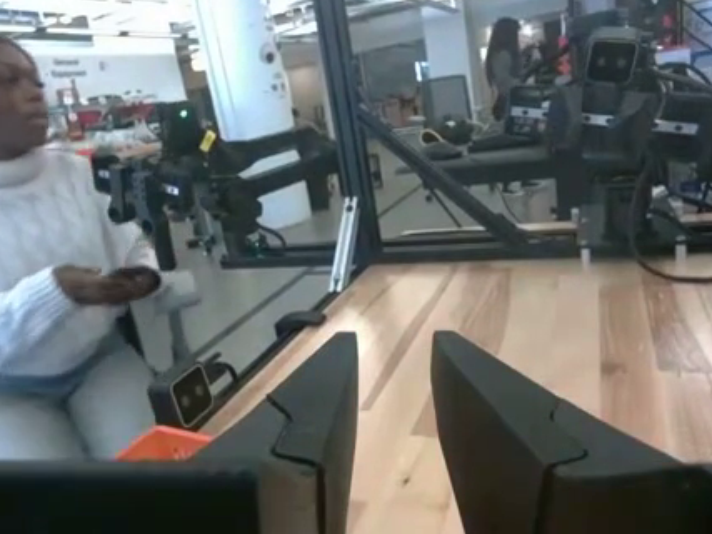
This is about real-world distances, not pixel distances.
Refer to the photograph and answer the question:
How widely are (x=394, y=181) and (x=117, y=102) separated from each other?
4092 mm

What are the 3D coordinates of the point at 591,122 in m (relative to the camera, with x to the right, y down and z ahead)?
(0.232, -0.142, 0.536)

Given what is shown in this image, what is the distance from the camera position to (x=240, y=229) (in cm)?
93.5

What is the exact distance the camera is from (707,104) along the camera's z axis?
502 mm

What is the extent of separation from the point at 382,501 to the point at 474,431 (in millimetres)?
301

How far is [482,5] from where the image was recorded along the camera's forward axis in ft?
12.962

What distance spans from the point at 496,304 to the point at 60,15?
4.791 meters

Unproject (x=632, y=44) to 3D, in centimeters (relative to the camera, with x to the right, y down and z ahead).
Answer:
(26.5, -21.3, 51.9)

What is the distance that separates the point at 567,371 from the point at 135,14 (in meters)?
4.788

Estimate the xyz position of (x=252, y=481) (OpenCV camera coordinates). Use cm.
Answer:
(-0.7, 1.4, 3.5)

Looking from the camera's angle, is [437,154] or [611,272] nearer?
[611,272]

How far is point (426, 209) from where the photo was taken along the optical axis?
89.9 centimetres

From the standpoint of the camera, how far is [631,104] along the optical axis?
515 millimetres

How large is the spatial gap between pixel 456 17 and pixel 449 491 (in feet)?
13.702

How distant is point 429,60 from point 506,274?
3.707m

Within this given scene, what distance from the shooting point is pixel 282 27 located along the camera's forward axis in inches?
163.55

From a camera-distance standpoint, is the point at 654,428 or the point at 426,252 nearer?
the point at 654,428

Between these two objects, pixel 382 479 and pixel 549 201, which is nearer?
pixel 382 479

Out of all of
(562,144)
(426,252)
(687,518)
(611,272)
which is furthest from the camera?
(426,252)

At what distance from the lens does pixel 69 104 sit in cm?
410.1

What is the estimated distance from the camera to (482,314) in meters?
0.599

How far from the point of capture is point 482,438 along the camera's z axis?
0.078 metres

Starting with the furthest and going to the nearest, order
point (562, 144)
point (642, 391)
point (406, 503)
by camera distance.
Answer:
1. point (562, 144)
2. point (642, 391)
3. point (406, 503)
